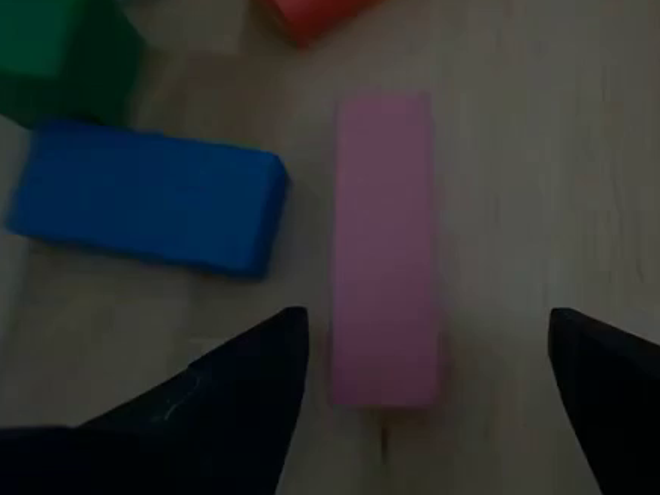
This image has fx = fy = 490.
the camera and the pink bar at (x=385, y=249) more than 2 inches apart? yes
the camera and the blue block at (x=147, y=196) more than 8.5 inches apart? no
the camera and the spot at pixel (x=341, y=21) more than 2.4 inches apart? yes
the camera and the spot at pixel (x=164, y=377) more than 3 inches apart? yes
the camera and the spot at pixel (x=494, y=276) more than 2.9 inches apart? yes
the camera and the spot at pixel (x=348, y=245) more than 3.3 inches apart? yes
